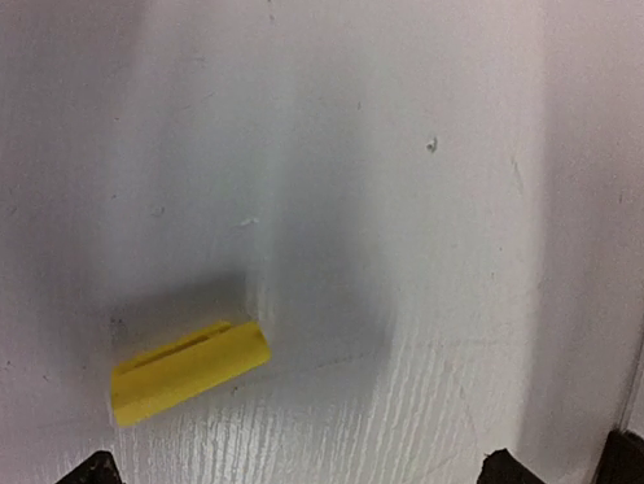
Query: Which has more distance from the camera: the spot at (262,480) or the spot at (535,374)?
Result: spot at (535,374)
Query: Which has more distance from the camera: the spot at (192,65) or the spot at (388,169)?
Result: spot at (388,169)
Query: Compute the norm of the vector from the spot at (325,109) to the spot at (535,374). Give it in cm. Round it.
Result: 13
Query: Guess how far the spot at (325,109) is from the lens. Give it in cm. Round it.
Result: 12
